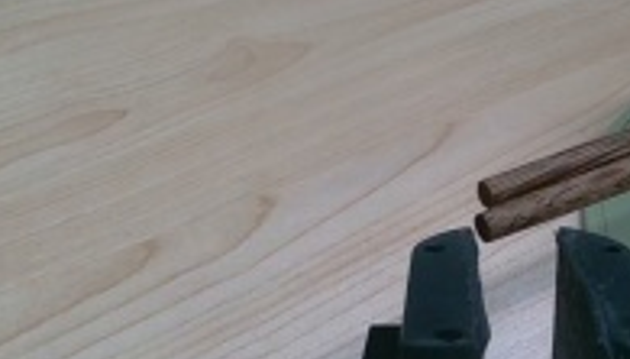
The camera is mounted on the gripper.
Checking: how far is the point at (386, 282) from my camera right now? (in cm) No need to be exact. Format: JSON
Answer: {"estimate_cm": 18}
Distance, the point at (105, 218) to the point at (46, 273)? (in cm) No need to be exact. Format: JSON
Answer: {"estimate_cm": 2}
How much depth separates the point at (105, 218) from the point at (347, 82)? (in cm) No need to be exact. Format: JSON
Answer: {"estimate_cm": 4}
The point at (56, 192) closer than the point at (389, 40)? Format: JSON
Answer: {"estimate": true}
Depth estimate for the point at (305, 286), please. (in cm) No need to be exact. Format: JSON
Answer: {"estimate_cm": 18}
Depth estimate for the point at (46, 273), please. (in cm) No need to be exact. Format: JSON
Answer: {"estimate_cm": 19}
how far away is the point at (56, 192) from the point at (389, 40)
(in cm) No need to be exact. Format: JSON
Answer: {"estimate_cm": 12}
